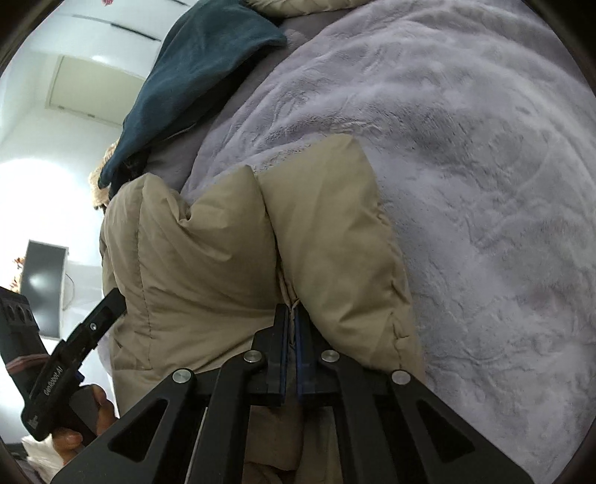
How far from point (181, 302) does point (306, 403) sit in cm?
8.6

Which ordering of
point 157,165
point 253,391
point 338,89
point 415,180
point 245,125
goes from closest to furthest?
point 253,391 → point 415,180 → point 338,89 → point 245,125 → point 157,165

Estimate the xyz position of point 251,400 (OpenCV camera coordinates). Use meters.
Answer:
(-0.013, 0.047, 0.061)

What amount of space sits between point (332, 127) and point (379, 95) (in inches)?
1.78

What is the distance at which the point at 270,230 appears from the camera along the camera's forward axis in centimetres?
11.3

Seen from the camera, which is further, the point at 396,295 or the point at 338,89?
the point at 338,89

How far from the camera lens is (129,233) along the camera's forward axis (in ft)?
0.390

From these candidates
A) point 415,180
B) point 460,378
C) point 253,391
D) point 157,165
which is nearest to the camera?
point 253,391

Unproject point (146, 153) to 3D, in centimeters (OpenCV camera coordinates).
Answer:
(-27.3, -18.4, 33.3)

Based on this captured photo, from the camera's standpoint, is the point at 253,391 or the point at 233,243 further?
the point at 233,243

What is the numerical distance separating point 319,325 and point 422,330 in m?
0.062

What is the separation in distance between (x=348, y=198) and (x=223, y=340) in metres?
0.091

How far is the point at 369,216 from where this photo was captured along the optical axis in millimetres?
83

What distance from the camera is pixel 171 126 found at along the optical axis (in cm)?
28.6

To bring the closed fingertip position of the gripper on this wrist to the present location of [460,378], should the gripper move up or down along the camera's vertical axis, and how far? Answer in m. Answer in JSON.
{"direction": "down", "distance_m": 0.029}

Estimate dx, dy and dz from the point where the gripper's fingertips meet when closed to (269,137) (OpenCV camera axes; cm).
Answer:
(-2.3, -14.6, 6.7)

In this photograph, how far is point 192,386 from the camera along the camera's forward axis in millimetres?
58

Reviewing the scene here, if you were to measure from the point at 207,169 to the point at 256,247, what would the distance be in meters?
0.237

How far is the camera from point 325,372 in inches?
2.69

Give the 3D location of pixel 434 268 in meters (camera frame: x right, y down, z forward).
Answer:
(0.075, 0.008, 0.104)

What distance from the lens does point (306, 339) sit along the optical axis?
3.32 inches

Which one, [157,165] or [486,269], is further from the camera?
[157,165]

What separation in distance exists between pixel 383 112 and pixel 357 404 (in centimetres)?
16.2

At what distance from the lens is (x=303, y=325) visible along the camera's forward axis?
93 mm

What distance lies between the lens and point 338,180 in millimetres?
91

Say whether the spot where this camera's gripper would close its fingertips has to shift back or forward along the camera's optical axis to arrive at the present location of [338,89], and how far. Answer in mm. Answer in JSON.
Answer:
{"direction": "forward", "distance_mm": 25}

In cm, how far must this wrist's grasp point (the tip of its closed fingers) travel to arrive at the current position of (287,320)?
3.1
